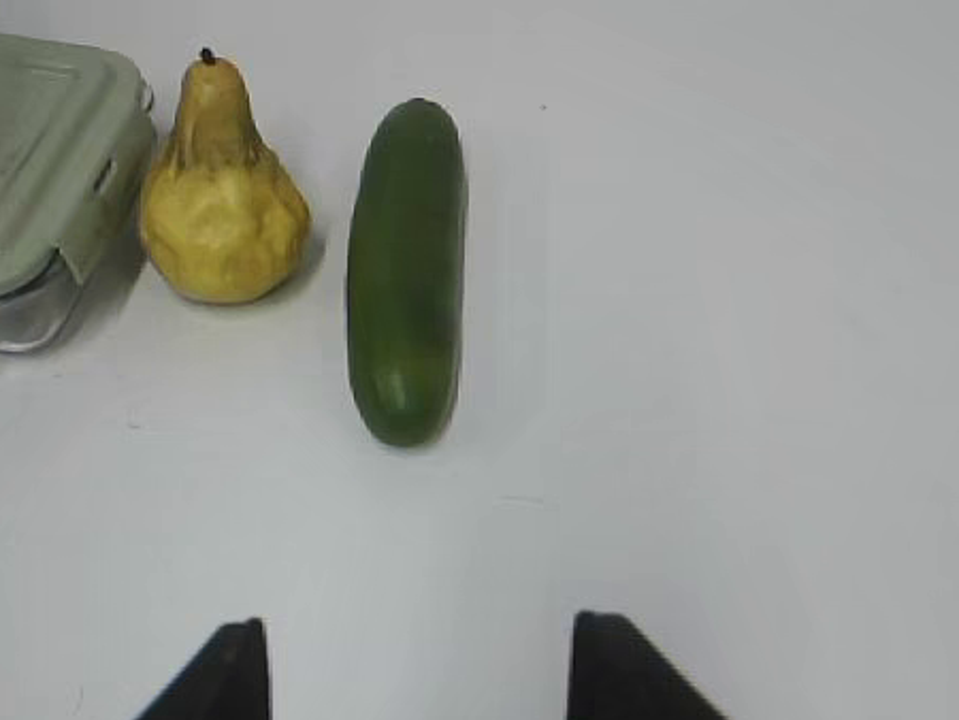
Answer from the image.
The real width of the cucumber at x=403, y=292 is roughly 1.8 in.
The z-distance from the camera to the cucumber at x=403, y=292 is 15.5 in.
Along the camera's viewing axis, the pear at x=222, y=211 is 15.7 in out.
